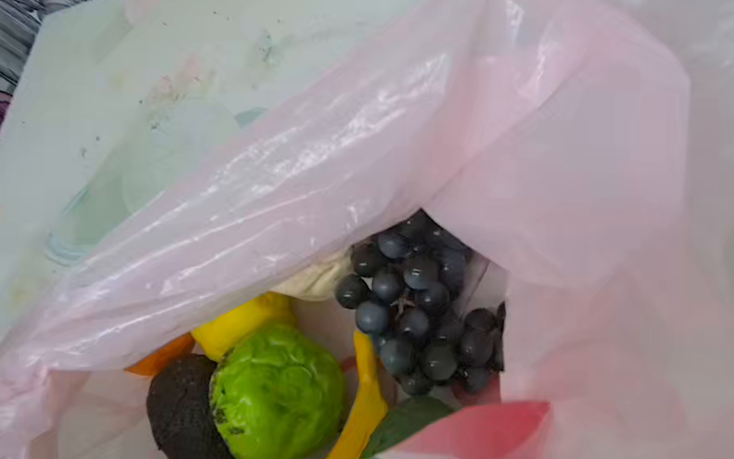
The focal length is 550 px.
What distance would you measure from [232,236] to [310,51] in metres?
0.284

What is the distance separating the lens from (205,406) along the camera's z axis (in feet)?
1.007

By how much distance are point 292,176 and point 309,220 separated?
0.017m

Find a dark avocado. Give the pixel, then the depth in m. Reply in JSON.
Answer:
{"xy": [186, 424], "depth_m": 0.308}

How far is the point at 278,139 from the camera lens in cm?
20.8

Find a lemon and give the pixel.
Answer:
(245, 320)

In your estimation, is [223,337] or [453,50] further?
[223,337]

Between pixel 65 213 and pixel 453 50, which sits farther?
pixel 65 213

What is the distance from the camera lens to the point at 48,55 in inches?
27.05

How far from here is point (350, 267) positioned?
0.328 meters

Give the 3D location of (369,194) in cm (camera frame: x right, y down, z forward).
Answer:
(0.2, -1.2, 20.9)

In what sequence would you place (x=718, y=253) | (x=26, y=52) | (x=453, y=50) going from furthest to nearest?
(x=26, y=52) > (x=718, y=253) > (x=453, y=50)

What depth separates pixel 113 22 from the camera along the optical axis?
0.638 meters

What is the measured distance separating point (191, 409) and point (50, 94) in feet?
1.583

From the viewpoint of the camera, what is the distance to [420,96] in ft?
0.639

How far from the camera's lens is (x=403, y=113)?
19.7 cm

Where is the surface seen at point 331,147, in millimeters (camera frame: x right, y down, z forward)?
(-12, -27, 204)

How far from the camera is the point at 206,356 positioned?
32.5 cm

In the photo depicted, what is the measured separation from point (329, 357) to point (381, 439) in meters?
0.073
